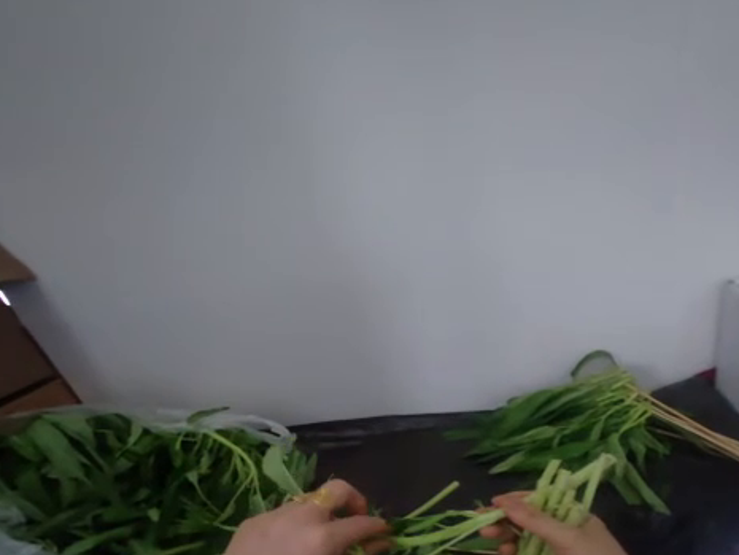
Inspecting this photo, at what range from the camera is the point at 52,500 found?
1.378 feet

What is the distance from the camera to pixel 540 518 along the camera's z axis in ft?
0.958

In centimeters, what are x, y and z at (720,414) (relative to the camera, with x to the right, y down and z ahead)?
(46.4, 23.0, 57.7)

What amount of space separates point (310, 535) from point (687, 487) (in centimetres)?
40.2

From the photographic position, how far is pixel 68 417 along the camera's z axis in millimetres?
519

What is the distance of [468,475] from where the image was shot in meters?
0.527

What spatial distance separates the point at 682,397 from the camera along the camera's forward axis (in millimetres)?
627

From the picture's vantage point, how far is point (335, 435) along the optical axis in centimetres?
72.3

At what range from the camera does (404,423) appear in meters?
0.718

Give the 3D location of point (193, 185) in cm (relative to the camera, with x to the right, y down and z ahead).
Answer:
(-44.2, -28.1, 148.2)

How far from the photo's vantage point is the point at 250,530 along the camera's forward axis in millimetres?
266

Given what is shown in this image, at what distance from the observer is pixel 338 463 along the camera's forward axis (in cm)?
63.5

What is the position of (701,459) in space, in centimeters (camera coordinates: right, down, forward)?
(36.2, 25.2, 45.9)
